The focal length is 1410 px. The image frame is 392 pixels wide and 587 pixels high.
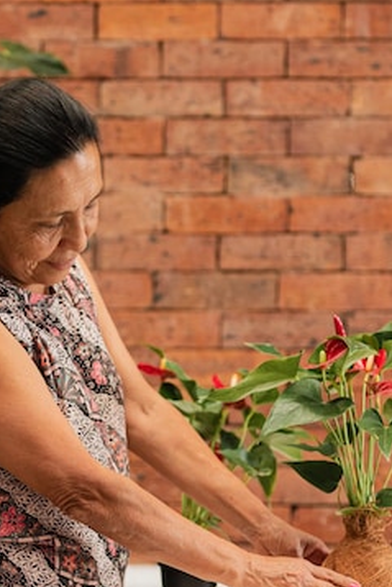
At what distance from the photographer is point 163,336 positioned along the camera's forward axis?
3355mm

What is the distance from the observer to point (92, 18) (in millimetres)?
3391

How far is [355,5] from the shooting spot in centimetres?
338

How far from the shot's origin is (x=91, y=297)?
204cm

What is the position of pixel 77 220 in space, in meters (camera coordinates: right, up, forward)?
(-0.15, 0.09, 1.79)

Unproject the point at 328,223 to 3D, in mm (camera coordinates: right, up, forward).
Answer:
(314, 165, 3368)

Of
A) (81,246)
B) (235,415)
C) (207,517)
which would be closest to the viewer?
(81,246)

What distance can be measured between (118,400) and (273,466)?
0.50m

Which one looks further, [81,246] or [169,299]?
[169,299]

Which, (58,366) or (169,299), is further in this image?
(169,299)

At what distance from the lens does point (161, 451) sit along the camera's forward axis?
6.92 ft

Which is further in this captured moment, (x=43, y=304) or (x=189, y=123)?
(x=189, y=123)

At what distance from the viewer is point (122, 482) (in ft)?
5.50

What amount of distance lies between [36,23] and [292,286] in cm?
88

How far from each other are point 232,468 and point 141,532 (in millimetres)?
807

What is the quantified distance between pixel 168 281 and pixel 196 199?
0.68 feet

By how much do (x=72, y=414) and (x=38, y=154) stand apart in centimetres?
34

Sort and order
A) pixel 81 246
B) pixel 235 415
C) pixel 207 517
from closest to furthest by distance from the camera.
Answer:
pixel 81 246
pixel 207 517
pixel 235 415

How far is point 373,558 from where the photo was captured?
1.77 metres

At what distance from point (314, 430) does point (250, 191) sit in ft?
1.93

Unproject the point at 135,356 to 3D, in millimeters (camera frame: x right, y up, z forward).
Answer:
(-146, -152, 3410)

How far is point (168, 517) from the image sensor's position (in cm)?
169

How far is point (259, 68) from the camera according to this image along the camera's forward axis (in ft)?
11.1
